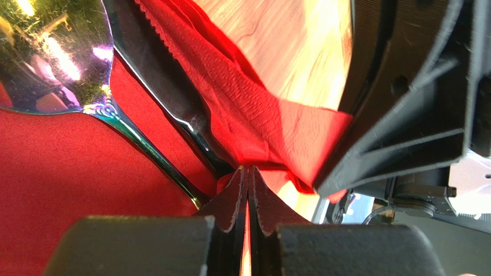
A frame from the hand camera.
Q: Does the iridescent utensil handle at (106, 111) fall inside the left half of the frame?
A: yes
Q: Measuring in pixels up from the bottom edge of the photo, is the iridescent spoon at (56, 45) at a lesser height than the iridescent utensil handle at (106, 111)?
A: no
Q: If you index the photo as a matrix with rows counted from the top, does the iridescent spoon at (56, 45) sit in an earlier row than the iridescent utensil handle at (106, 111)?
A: yes
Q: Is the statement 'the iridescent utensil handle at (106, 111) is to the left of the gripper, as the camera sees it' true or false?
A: true
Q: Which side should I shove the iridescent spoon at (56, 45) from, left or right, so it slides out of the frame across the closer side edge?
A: right
